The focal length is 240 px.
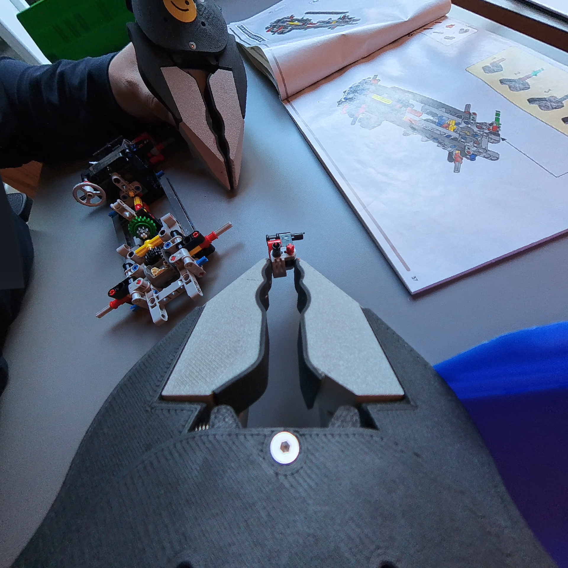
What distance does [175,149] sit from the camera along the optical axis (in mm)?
296

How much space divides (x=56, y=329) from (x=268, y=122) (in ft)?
0.986

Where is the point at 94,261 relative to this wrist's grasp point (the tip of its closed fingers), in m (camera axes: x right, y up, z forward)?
(-0.199, 0.010, 0.098)

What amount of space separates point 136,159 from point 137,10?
10.5 cm

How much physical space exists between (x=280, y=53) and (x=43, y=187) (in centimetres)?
37.5

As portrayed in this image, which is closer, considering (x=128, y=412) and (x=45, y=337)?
(x=128, y=412)

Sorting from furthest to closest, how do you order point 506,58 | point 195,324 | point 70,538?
1. point 506,58
2. point 195,324
3. point 70,538

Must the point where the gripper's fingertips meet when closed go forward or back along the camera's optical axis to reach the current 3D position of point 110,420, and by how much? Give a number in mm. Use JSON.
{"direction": "back", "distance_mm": 95}

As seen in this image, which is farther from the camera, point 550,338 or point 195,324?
point 195,324

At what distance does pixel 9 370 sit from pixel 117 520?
29.1cm

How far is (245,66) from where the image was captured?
0.334m

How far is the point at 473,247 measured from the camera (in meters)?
0.151

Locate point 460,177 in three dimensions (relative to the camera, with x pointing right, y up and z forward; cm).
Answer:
(12.8, 7.7, 17.3)

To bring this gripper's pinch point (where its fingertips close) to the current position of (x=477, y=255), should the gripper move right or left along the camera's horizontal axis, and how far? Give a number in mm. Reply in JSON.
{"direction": "right", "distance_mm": 121}

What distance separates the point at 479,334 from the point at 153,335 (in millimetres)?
224

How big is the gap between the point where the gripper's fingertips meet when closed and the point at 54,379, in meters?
0.222

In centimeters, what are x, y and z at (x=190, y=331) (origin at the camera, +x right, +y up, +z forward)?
(-3.3, -1.7, 8.3)

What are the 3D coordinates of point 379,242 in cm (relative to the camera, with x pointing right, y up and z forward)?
(6.8, 3.0, 17.0)

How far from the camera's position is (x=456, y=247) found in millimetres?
154

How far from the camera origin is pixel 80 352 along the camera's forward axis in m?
0.206

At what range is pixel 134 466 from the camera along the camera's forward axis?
4.7 cm

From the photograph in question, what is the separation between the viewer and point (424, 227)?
16.5 centimetres

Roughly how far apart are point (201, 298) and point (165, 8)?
0.767ft

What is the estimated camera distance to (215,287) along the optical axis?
0.643ft

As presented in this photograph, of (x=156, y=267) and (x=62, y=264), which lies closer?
(x=156, y=267)

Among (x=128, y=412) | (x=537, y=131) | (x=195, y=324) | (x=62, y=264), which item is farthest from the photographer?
(x=62, y=264)

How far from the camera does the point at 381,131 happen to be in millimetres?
212
